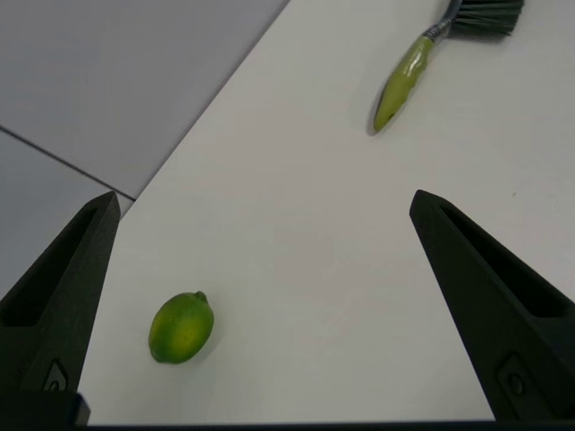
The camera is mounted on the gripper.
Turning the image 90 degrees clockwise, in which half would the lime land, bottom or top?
top
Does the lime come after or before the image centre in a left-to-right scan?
before
